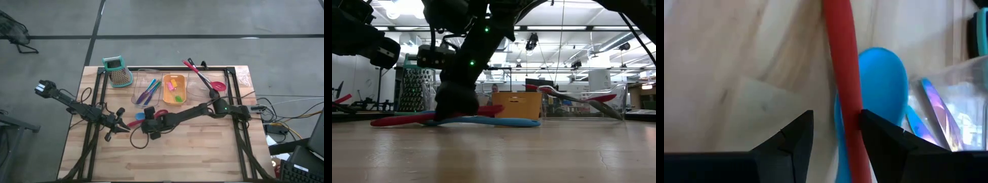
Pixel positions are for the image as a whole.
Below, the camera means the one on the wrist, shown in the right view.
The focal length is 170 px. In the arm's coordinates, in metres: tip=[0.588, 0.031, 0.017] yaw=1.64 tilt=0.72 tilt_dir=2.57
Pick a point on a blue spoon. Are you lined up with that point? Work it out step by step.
Blue spoon: at (881, 86)
Going straight down, the gripper lands at: (828, 120)
Error right in the picture ≈ 0.043 m
Error up in the picture ≈ 0.027 m
Picture right, in the arm's axes = (cos(yaw), sin(yaw)) = (cos(1.64), sin(1.64)) = (-0.069, 0.998)
Picture up, in the arm's axes = (-sin(yaw), cos(yaw)) = (-0.998, -0.069)
Move = error right × picture right + error up × picture up = 0.043 × (-0.069, 0.998) + 0.027 × (-0.998, -0.069) = (-0.030, 0.041) m
New position = tip + move = (0.588, 0.031) + (-0.030, 0.041) = (0.558, 0.072) m
Length of the move = √((-0.030)² + 0.041²) = 0.051 m
Lined up (within 0.02 m)? 0.051 ≥ 0.02, so no
